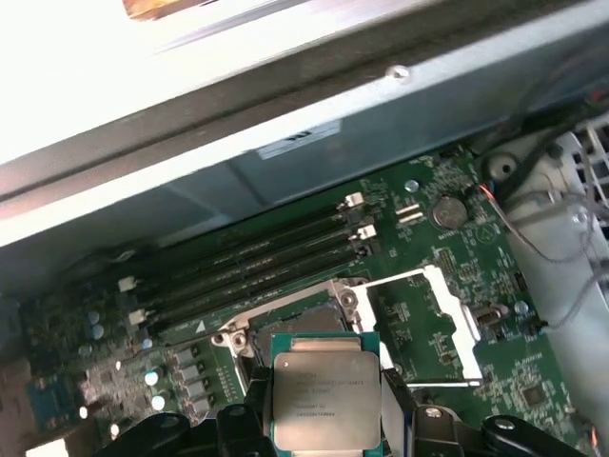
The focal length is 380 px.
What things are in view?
CPU, gripper, motherboard, memory slots, coin cell battery, wires, metal case

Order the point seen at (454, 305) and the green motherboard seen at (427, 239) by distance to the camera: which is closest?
the point seen at (454, 305)

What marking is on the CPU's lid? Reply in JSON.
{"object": "CPU lid", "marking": "several lines of small printed text"}

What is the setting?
It is the inside of an open metal computer case with a green circuit board.

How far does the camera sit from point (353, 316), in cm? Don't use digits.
twenty-three centimetres

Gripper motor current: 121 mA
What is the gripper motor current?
121 mA

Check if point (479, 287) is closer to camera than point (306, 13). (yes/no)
yes

